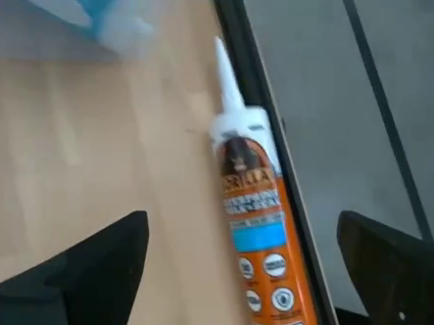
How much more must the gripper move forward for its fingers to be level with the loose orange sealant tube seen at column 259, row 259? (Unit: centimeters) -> 9.8 cm
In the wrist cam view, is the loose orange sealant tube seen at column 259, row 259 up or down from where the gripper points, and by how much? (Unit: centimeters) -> 8.1 cm down
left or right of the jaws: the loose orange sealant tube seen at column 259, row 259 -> right
